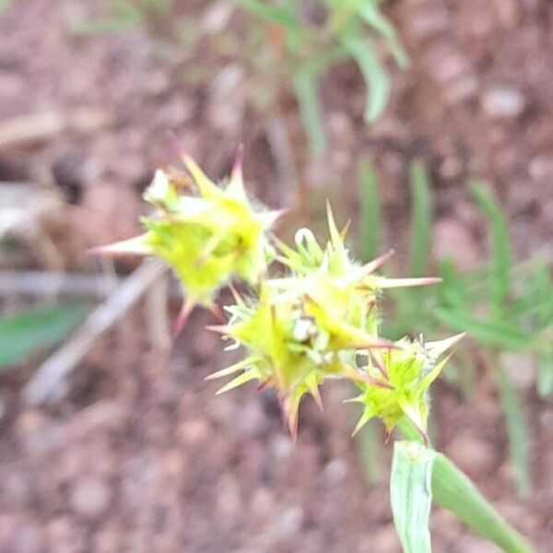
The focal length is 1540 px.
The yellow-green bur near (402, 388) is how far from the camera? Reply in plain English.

Roughly 8.2 centimetres from the viewpoint.

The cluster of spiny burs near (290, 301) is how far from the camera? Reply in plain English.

Roughly 7.7 centimetres from the viewpoint.

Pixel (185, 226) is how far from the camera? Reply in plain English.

Roughly 7.6 centimetres from the viewpoint.

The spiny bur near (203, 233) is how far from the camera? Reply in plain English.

Roughly 7.7 centimetres from the viewpoint.

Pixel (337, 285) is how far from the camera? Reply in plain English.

Roughly 7.8 centimetres from the viewpoint.

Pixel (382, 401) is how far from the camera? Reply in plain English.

Roughly 8.3 centimetres from the viewpoint.

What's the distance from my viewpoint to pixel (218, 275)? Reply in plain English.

That's 7.7 centimetres.

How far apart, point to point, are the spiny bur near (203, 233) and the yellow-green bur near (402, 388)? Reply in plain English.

My estimate is 1.4 centimetres.

